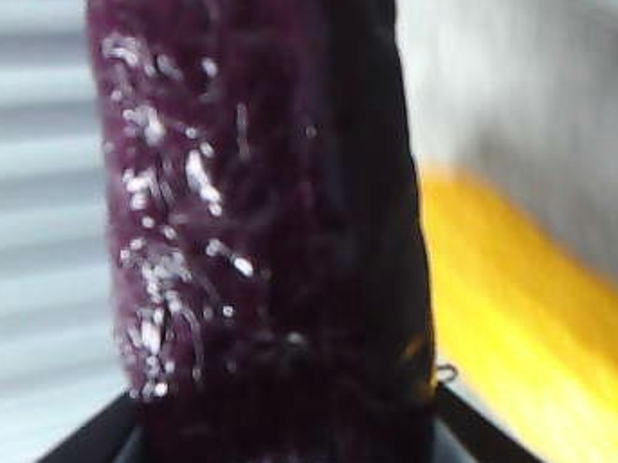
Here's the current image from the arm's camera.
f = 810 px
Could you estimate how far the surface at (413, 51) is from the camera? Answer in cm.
Roughly 30.3 centimeters
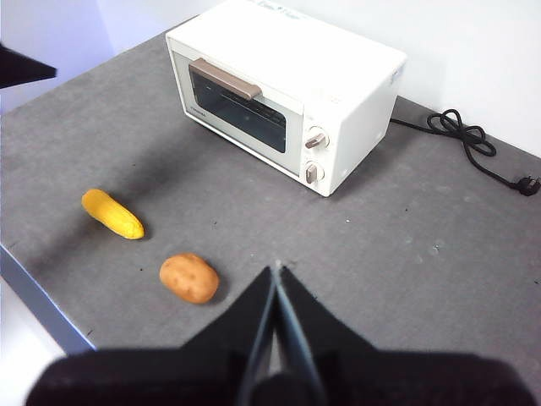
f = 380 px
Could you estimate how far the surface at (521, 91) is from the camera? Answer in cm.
Roughly 71.2 centimeters
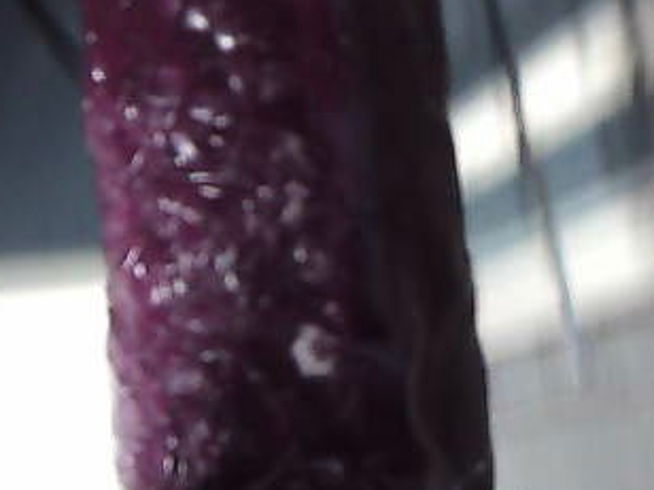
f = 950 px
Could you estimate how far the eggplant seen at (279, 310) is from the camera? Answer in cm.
Roughly 9.3 centimeters
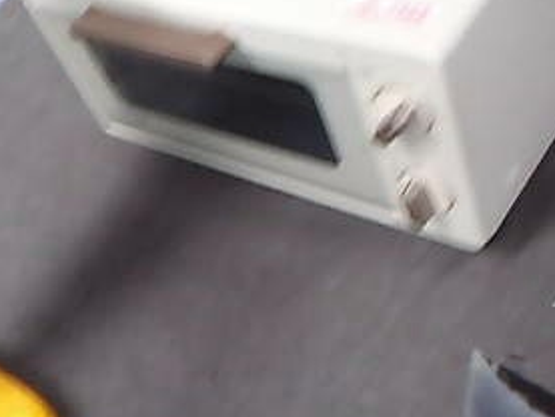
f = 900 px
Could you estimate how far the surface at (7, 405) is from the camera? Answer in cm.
Roughly 63.1 centimeters
